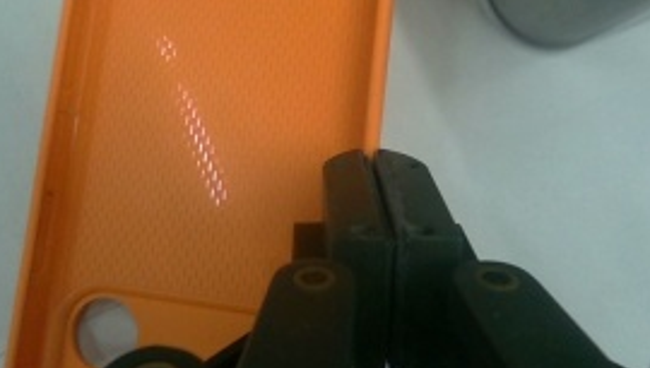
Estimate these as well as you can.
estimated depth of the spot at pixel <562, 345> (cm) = 5.7
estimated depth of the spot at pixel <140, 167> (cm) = 10.2
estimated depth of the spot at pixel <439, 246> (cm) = 7.3
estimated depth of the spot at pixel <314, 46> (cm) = 10.1
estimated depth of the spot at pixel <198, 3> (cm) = 10.4
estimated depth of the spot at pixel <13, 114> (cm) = 13.3
